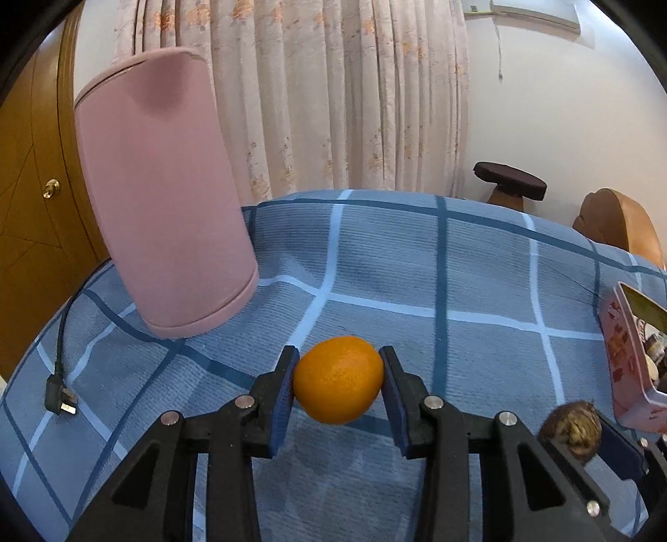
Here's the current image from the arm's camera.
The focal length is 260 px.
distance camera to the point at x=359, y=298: 22.4 cm.
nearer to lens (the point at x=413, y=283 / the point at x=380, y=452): The point at x=380, y=452.
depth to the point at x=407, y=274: 22.5 cm.
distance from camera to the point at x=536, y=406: 12.4 cm.
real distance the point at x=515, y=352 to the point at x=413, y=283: 10.9 cm.
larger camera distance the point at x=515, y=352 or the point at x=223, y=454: The point at x=515, y=352.
